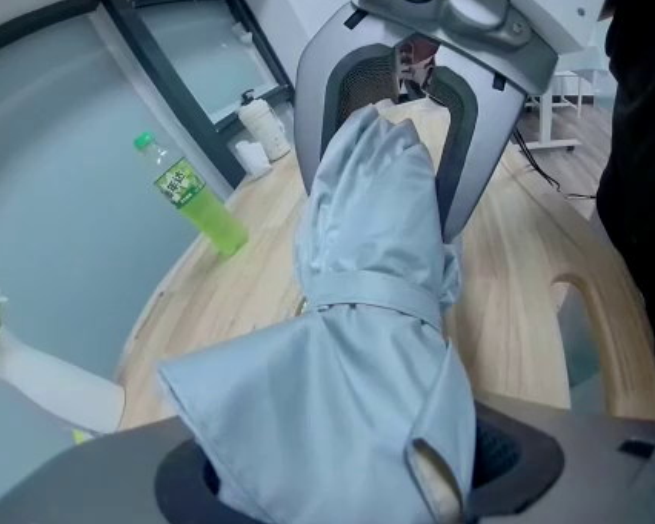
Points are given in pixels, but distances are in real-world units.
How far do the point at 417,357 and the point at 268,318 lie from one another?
0.713 ft

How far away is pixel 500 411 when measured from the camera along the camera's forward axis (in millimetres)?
58

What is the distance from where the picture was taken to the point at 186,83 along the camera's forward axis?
88.7cm

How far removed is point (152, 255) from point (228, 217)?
642mm

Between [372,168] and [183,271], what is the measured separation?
526 mm

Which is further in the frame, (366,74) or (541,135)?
(541,135)

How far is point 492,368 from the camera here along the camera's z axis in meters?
0.126

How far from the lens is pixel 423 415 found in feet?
0.184

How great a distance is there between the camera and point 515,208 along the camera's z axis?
194mm

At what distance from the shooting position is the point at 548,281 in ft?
0.449

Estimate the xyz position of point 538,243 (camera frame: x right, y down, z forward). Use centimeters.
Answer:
(19.0, -1.9, 16.0)

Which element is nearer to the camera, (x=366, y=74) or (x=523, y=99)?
(x=523, y=99)

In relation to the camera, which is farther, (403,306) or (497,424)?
(403,306)

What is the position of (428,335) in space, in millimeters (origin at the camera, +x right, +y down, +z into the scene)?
(40, 29, 84)

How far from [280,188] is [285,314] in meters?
0.356

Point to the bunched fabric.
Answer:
[368, 441]

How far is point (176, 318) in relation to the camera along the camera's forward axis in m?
0.380

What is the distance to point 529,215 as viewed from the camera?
180mm
